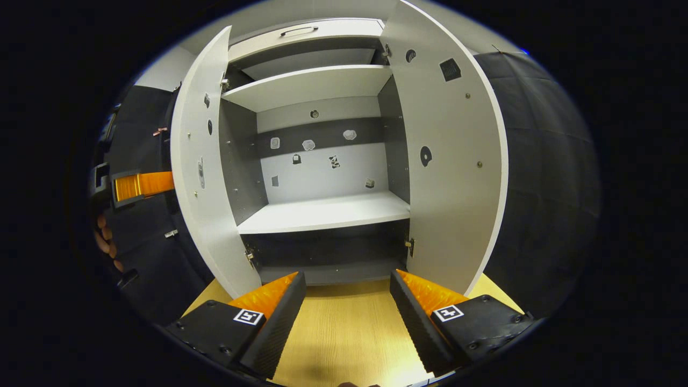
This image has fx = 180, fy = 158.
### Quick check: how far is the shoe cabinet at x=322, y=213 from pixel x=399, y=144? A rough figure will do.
About 13 in.

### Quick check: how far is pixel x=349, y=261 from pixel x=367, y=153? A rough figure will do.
About 18 in.

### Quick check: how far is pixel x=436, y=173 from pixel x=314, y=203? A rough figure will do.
About 18 in.

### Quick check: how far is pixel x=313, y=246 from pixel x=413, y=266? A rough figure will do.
About 17 in.

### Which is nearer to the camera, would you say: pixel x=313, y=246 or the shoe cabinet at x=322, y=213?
The shoe cabinet at x=322, y=213, by the look of it.

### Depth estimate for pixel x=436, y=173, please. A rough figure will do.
Pixel x=436, y=173 sits about 10 in away.

